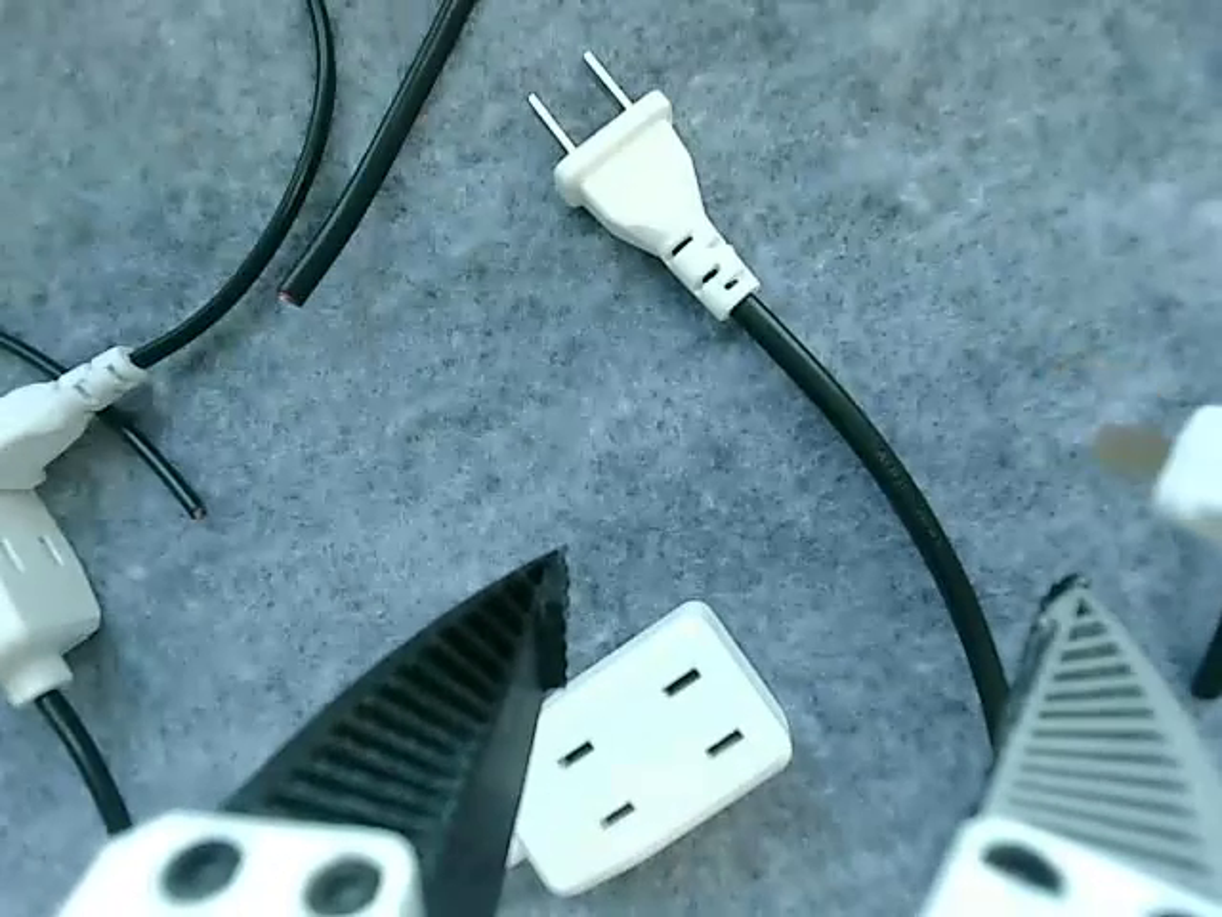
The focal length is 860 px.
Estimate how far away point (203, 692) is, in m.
0.177
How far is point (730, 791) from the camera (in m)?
0.141
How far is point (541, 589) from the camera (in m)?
0.122
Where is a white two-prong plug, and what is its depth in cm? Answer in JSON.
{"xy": [631, 172], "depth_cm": 15.4}
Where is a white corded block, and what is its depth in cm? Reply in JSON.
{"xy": [669, 730], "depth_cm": 14.2}
